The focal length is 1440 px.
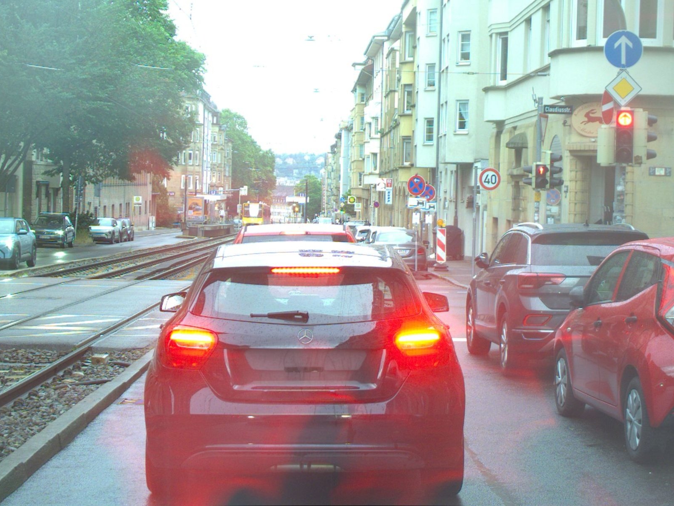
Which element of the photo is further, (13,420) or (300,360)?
(13,420)

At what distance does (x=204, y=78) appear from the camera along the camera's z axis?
79.2 metres

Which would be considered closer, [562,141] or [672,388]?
[672,388]

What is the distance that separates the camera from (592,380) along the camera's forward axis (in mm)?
11002

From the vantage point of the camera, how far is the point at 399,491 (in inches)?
295

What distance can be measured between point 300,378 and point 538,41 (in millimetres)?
38296

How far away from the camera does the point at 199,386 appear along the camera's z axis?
761 centimetres

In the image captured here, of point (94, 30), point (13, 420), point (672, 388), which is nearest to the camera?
point (672, 388)

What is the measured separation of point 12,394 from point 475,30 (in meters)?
45.3

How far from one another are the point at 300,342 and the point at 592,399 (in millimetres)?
4103

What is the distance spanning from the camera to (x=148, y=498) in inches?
312

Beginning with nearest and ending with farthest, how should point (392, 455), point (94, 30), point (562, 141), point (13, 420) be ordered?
point (392, 455), point (13, 420), point (562, 141), point (94, 30)

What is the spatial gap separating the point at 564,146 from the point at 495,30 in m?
18.8

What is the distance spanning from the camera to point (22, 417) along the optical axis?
11.7 metres

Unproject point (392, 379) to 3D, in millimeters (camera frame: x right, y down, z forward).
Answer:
(284, 640, 7374)

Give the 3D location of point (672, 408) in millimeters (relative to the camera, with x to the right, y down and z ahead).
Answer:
(2083, 957, 8979)

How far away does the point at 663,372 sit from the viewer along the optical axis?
29.6ft

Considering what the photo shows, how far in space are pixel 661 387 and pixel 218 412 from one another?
9.75 feet

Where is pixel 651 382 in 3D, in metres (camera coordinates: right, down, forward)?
(2.00, 0.82, 9.20)

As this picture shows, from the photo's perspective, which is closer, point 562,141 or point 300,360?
point 300,360

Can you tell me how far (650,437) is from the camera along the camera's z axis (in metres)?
9.25

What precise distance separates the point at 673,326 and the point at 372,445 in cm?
256

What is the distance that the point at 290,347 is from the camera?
759 centimetres
